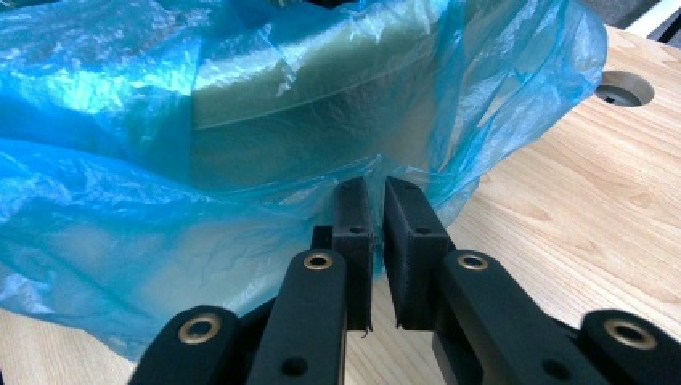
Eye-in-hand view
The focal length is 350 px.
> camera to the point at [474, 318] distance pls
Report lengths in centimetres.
5.7
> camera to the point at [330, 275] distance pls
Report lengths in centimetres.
6.7
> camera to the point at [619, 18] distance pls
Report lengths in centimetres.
132.1
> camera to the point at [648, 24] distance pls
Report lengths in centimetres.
122.1
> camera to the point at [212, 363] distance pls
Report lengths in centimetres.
5.1
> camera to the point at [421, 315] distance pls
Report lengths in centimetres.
8.2
